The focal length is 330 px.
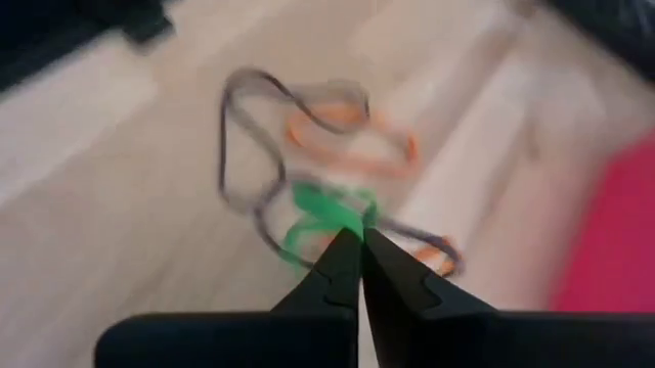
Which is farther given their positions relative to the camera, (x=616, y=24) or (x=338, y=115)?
(x=616, y=24)

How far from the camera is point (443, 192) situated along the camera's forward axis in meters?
0.188

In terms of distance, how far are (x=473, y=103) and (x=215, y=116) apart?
0.532 ft

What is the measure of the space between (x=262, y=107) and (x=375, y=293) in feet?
0.416

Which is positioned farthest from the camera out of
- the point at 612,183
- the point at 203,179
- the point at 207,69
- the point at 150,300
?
the point at 612,183

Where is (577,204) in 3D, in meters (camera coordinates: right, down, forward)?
(0.156, 0.012, 0.209)

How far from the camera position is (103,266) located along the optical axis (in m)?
0.134

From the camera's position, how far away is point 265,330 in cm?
3.5

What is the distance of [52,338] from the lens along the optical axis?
0.122 m

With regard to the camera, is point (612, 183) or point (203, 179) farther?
point (612, 183)

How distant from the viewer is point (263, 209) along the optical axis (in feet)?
0.522

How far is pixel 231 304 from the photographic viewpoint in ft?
0.462

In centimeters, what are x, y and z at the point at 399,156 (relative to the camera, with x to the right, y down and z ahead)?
(3.9, -1.7, 18.9)

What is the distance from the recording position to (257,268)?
0.149 meters

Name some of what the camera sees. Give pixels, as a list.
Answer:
- green band [324, 220]

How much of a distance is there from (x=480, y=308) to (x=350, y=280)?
0.083 ft

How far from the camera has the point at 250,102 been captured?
7.01 inches
